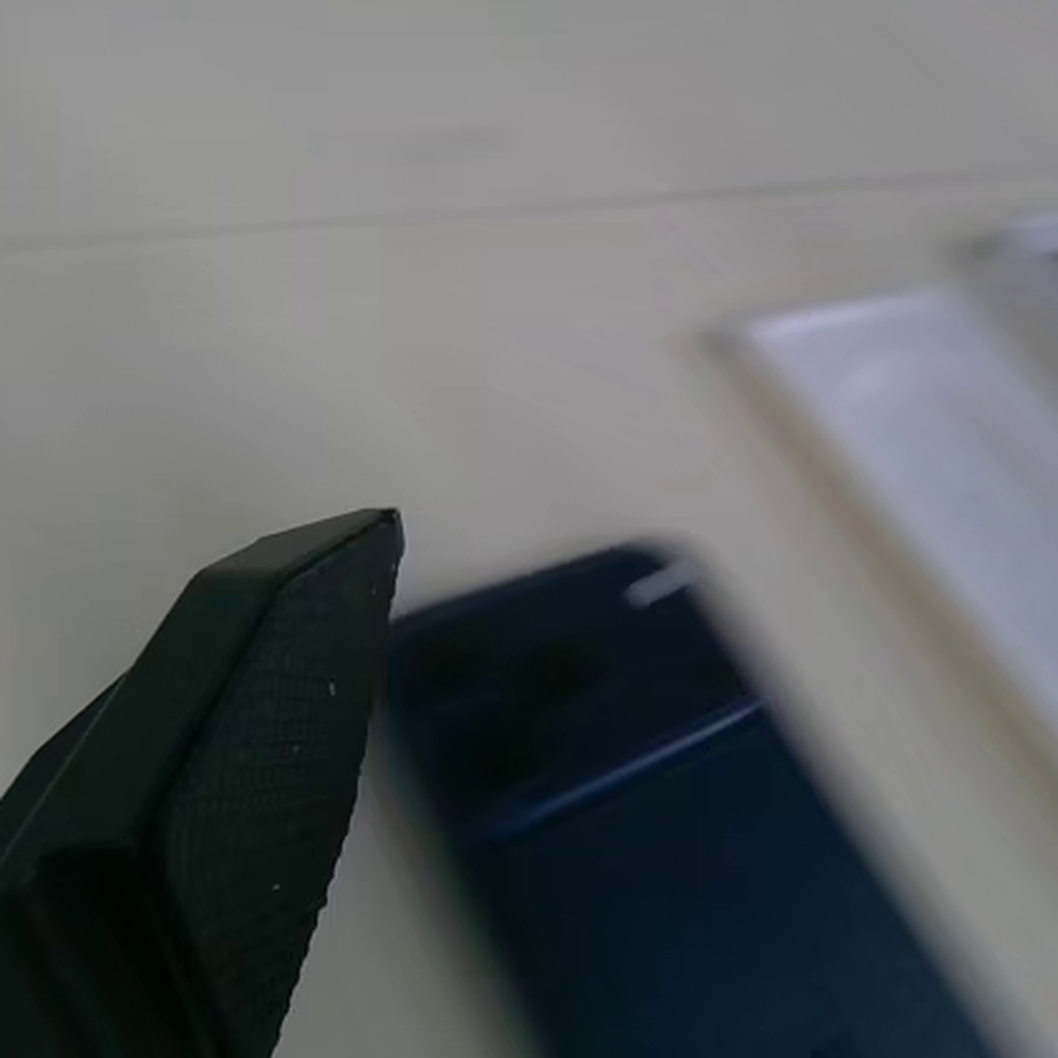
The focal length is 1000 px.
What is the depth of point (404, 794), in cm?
16.0
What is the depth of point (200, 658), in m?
0.068
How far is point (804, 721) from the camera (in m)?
0.193
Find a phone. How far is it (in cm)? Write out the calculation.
Location: (676, 895)
Opposite edges: (503, 956), (803, 770)
Apparent span = sqrt((803 - 503)^2 + (956 - 770)^2) = 353 px
Actual span ≈ 6.2 cm
Depth = focal length * actual span / apparent span = 1000 * 6.2 / 353 = 17.6 cm
